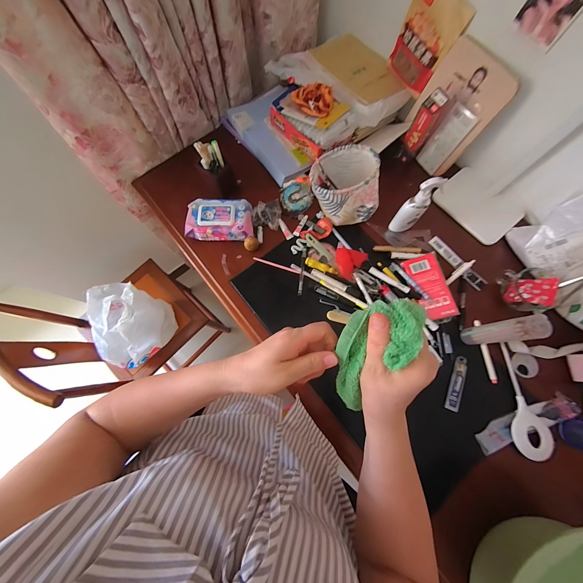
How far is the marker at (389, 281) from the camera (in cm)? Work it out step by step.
Edge pixels: (369, 268), (409, 291)
True span across the line of sight ≈ 11.9 cm
Span in pixels = sqrt((409 - 369)^2 + (291 - 268)^2) = 46 px
Focal length ≈ 250 px
Depth = focal length * true span / span in pixels = 250 * 11.9 / 46 = 64.7 cm
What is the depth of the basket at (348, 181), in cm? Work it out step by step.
Edge pixels: (345, 144), (345, 225)
True span across the line of sight ≈ 20.7 cm
Span in pixels = 225 - 144 = 81 px
Depth = focal length * true span / span in pixels = 250 * 20.7 / 81 = 63.9 cm
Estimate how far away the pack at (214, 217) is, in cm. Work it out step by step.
Edge pixels: (185, 220), (252, 221)
True span across the line of sight ≈ 18.2 cm
Span in pixels = sqrt((252 - 185)^2 + (221 - 220)^2) = 67 px
Depth = focal length * true span / span in pixels = 250 * 18.2 / 67 = 67.9 cm
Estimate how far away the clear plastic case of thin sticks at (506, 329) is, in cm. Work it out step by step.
Edge pixels: (460, 338), (552, 324)
True span across the line of sight ≈ 19.2 cm
Span in pixels = sqrt((552 - 460)^2 + (338 - 324)^2) = 93 px
Depth = focal length * true span / span in pixels = 250 * 19.2 / 93 = 51.6 cm
